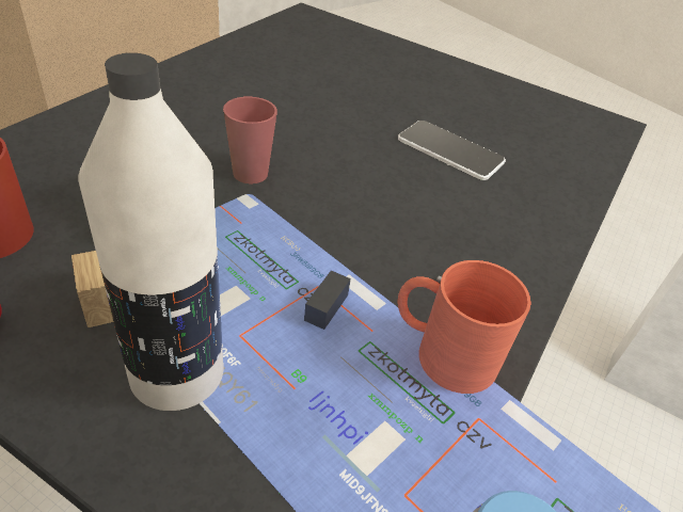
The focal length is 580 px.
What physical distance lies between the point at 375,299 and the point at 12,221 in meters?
0.406

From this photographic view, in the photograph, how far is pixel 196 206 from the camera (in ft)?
1.284

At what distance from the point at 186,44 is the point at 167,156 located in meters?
1.418

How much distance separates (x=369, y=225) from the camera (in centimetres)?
75.1

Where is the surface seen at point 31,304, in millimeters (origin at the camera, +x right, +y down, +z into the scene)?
(-320, 50, 599)

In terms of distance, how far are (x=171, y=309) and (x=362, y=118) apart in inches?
23.74

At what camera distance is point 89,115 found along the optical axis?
34.25 inches

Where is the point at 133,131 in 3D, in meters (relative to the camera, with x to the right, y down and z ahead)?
(-0.127, -0.076, 0.355)

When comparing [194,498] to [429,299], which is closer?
[194,498]

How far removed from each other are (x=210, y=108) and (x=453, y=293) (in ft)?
1.777

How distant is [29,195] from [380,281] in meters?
0.450

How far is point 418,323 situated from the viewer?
59.6 cm

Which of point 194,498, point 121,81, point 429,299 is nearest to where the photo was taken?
point 121,81

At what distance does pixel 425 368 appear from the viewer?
0.585 m

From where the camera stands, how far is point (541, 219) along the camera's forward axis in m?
0.802

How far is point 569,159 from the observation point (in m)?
0.929

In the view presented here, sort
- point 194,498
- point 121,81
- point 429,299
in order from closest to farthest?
point 121,81 < point 194,498 < point 429,299

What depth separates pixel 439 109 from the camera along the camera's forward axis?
1005mm

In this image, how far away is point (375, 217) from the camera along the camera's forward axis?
766 millimetres

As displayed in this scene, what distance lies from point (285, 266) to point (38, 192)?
33.2cm

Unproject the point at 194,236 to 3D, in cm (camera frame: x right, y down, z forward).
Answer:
(-10.3, -1.4, 40.5)
